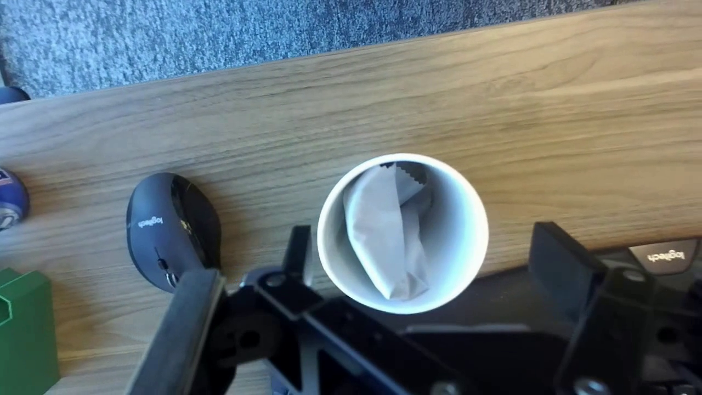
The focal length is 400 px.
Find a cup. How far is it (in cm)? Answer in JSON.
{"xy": [460, 236], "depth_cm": 23.5}
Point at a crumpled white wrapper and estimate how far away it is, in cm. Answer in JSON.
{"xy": [378, 230], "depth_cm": 22.5}
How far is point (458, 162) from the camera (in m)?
0.31
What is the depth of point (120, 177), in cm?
33.0
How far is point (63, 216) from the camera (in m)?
0.34
